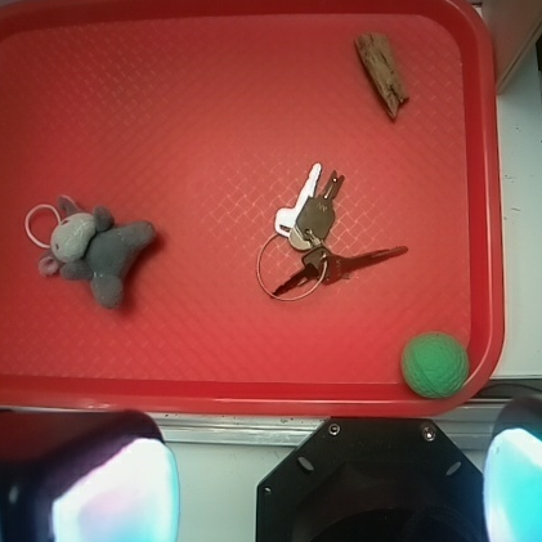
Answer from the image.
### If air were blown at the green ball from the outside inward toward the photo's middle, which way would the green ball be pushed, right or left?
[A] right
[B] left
B

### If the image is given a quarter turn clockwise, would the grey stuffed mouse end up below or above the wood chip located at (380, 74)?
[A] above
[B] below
A

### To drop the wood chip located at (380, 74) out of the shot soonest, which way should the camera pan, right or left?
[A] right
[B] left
B

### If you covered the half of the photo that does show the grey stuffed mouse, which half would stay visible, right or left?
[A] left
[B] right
B

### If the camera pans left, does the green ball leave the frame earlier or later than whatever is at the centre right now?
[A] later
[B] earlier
B

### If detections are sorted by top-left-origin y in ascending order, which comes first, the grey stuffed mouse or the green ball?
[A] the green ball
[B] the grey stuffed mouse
B

